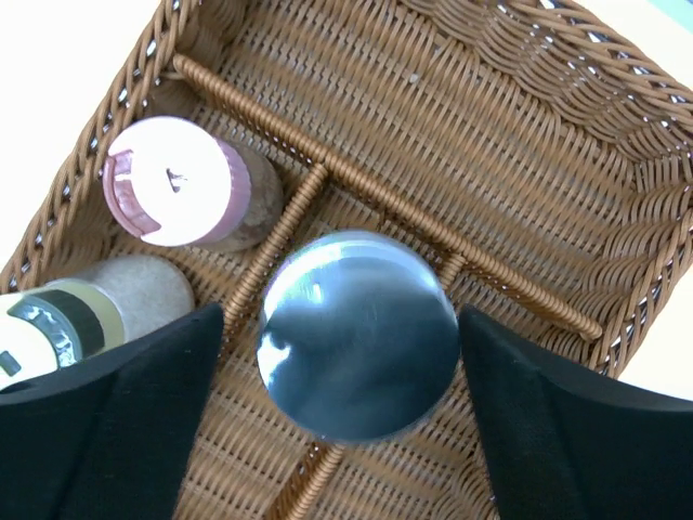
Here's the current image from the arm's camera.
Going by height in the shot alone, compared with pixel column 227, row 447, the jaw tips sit higher.
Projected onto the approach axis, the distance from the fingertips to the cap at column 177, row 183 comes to 0.036 metres.
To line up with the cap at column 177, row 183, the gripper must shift left.
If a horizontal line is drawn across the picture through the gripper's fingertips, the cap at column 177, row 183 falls above it.
